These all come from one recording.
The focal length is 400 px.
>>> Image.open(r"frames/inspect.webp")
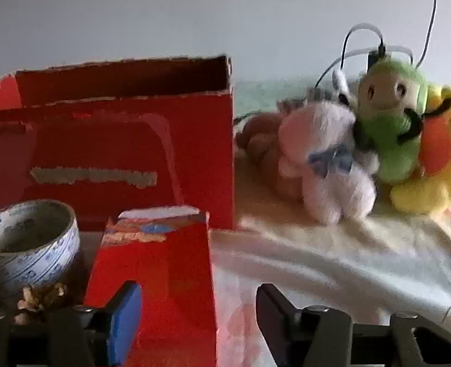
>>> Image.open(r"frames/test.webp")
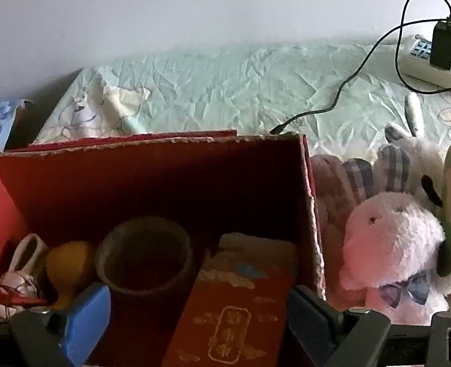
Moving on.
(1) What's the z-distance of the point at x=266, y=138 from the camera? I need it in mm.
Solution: 313 millimetres
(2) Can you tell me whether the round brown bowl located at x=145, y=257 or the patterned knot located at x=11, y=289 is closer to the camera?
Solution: The patterned knot
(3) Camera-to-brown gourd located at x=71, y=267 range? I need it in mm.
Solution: 329 millimetres
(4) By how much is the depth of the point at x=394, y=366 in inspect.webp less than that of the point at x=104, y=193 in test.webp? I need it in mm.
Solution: 291 millimetres
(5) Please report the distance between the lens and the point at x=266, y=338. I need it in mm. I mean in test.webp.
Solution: 280 millimetres
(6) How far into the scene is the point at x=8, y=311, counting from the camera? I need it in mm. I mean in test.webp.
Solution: 305 millimetres
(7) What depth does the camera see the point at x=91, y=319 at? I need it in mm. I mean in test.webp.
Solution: 104 millimetres
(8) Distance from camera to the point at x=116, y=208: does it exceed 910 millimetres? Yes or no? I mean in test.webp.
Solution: No
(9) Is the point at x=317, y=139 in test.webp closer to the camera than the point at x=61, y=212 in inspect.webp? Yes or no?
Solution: No
